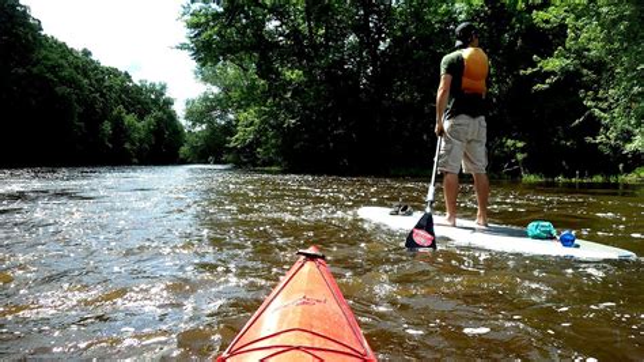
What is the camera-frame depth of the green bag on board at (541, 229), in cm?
577.3
